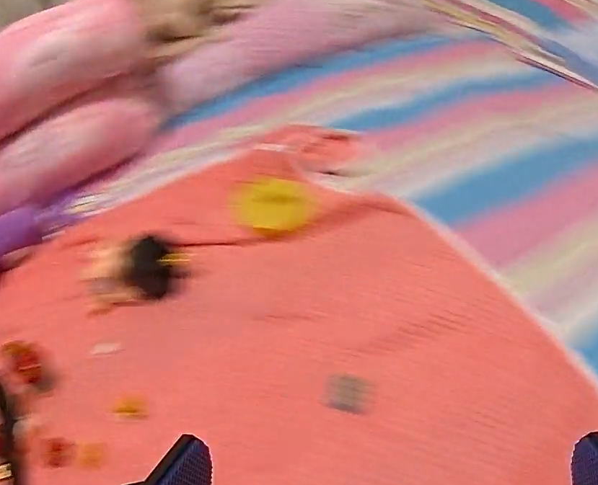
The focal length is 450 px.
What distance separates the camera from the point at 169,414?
13.01 inches

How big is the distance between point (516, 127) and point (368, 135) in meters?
0.207

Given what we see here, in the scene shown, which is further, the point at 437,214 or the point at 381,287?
the point at 437,214

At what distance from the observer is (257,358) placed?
0.351 m

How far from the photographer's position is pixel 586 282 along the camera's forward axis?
327 mm

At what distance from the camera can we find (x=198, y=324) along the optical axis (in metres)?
0.397

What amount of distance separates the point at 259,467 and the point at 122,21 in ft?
2.071

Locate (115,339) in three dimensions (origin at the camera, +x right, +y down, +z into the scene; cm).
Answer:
(-18.6, 8.8, 41.3)

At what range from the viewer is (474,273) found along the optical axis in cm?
36.3

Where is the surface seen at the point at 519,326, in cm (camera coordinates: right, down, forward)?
(16.9, 6.3, 31.0)

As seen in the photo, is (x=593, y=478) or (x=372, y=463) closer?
(x=593, y=478)

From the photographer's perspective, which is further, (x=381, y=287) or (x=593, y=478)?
(x=381, y=287)

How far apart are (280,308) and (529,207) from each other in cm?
27.1

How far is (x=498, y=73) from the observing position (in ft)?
2.346

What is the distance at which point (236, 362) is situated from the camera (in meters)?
0.354

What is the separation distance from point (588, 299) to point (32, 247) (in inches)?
26.57

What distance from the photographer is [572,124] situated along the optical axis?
55.2 centimetres
